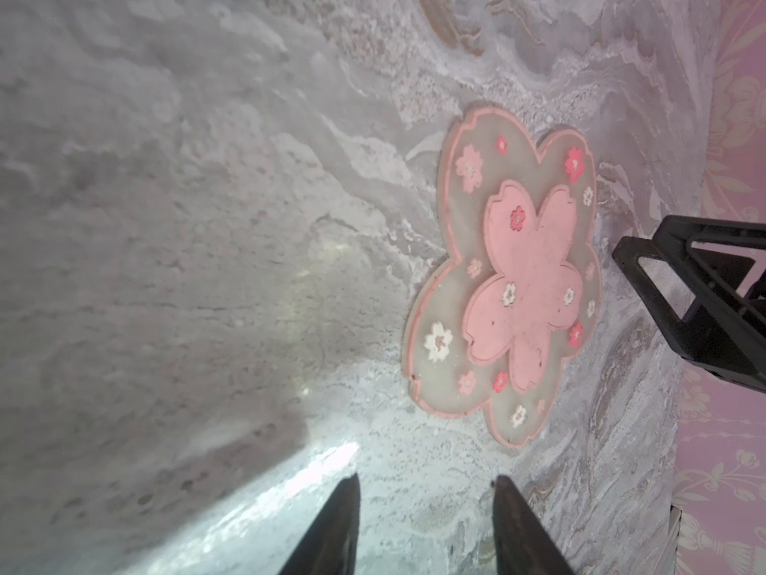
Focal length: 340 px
lateral correction for the pink flower coaster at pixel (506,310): Right.
Up/down (gripper camera) from the tool axis to the pink flower coaster: Up.
fingertip advance needed to reach the pink flower coaster: 7.9cm.
